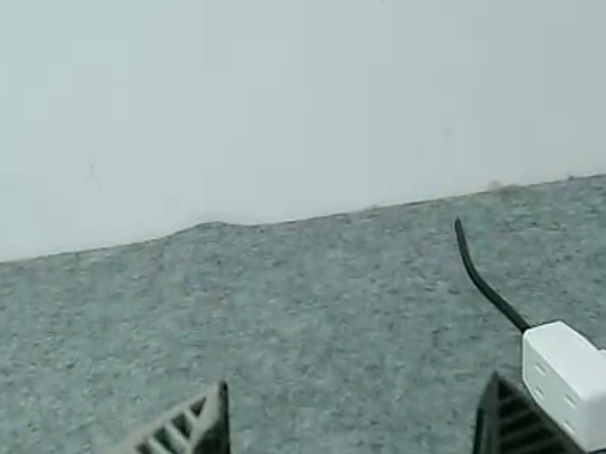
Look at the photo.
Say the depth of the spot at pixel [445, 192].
0.454 meters
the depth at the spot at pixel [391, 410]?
0.302 meters
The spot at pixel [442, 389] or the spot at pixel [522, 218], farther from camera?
the spot at pixel [522, 218]
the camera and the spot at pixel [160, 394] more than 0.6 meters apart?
nope
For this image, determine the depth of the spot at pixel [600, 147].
0.440 meters
